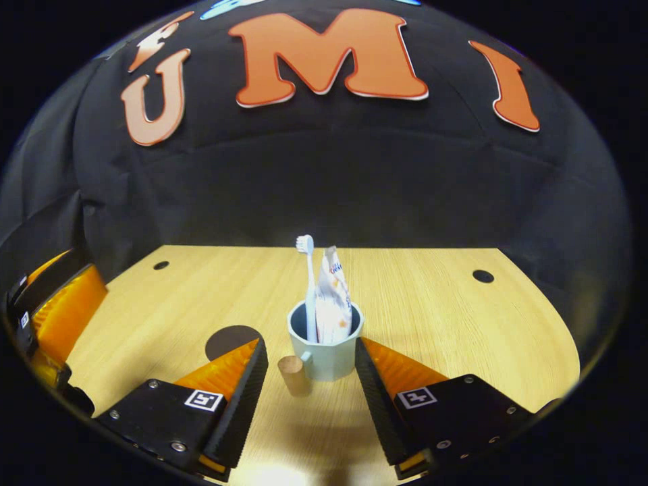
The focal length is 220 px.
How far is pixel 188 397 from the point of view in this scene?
54 mm

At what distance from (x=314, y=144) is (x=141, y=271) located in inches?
22.32

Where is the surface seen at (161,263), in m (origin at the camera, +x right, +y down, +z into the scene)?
(-0.442, 0.052, 0.490)

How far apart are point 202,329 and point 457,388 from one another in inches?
13.09

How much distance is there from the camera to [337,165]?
42.1 cm

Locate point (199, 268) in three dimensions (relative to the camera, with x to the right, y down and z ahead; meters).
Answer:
(-0.292, 0.064, 0.463)

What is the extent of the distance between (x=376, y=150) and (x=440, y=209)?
0.196 metres

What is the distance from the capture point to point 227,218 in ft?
1.739

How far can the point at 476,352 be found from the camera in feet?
0.678

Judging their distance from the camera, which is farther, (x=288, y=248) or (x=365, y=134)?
(x=288, y=248)

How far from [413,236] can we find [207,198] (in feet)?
1.674

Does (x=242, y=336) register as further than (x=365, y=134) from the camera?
No

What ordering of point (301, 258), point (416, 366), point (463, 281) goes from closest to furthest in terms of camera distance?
point (416, 366) < point (463, 281) < point (301, 258)

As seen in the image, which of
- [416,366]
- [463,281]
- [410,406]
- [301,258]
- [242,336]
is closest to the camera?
[410,406]

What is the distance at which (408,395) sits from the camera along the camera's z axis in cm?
6.5

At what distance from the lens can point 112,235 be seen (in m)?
0.471

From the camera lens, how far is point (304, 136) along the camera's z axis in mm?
392

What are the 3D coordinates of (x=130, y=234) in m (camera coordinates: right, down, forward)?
(-0.626, -0.054, 0.524)

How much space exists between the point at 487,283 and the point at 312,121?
0.493 metres

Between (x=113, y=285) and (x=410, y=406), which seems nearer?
(x=410, y=406)

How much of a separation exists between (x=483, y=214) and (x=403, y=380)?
1.627 feet

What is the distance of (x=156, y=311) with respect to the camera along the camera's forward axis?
0.306 m

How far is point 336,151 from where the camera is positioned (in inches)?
15.88
